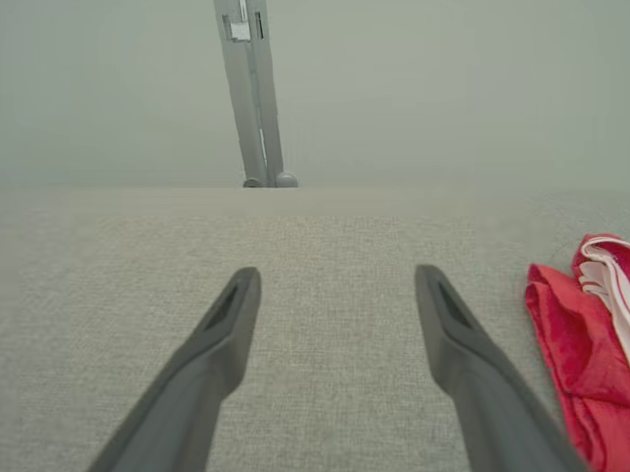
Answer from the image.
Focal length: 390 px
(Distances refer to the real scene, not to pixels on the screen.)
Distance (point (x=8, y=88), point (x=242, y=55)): 404 mm
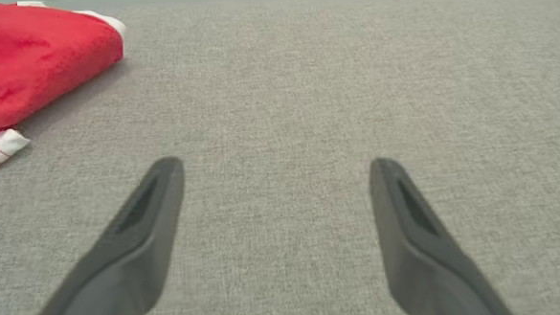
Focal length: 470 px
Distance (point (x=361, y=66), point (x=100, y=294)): 234 mm
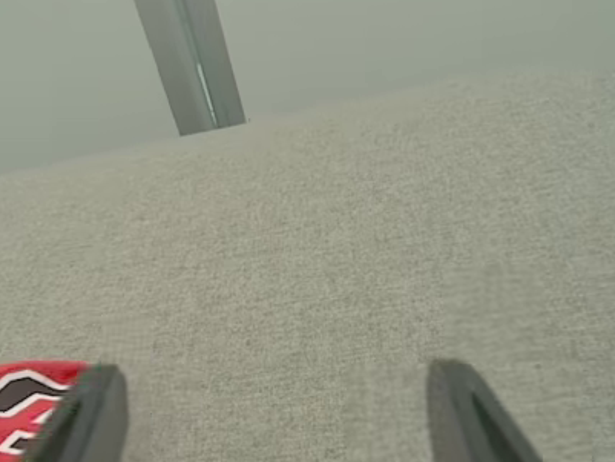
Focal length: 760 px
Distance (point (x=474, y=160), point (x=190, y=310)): 145 mm
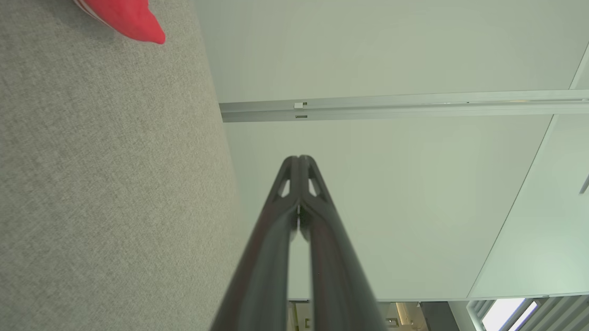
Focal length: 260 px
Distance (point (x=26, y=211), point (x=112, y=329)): 105 mm
